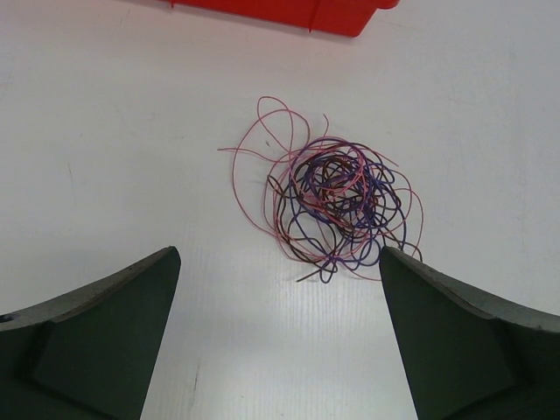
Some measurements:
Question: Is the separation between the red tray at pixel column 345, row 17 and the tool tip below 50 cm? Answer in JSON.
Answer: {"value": true}

